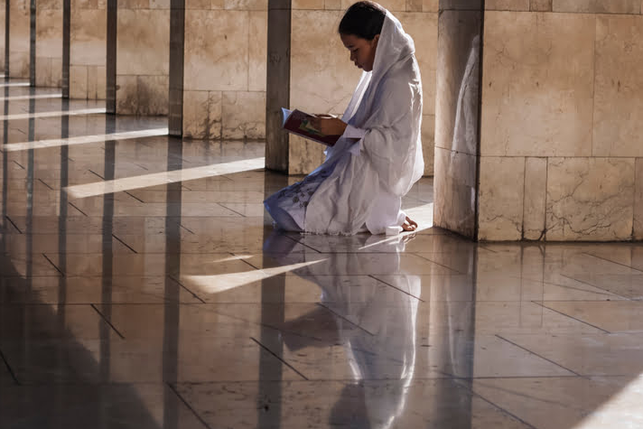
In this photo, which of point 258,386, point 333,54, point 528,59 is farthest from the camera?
point 333,54

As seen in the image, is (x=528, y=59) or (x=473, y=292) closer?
(x=473, y=292)

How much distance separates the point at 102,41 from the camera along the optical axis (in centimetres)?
2636

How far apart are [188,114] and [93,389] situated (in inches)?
517

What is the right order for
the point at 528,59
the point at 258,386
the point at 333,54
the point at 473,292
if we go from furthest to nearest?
1. the point at 333,54
2. the point at 528,59
3. the point at 473,292
4. the point at 258,386

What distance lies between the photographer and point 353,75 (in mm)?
13422

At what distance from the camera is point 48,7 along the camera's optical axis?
99.8 ft

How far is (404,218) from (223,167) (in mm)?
4724

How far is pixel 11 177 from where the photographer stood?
11987mm

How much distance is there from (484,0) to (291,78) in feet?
15.5

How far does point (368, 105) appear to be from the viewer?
9.57m

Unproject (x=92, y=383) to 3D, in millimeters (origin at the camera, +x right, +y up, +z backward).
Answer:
(-885, -653, -4946)

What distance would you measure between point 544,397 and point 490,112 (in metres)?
4.39

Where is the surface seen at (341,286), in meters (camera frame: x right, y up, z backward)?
(0.11, -0.41, -7.19)

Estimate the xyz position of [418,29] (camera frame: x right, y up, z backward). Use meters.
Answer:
(1.04, 1.98, -13.55)

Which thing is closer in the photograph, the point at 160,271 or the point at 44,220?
the point at 160,271

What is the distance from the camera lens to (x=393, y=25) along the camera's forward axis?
9.27m

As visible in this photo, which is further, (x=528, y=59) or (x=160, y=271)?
(x=528, y=59)

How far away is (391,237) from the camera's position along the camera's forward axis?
364 inches

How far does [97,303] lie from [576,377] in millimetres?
2518

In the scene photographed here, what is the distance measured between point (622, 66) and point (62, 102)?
17.7m

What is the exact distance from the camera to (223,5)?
686 inches

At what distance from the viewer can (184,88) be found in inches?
693
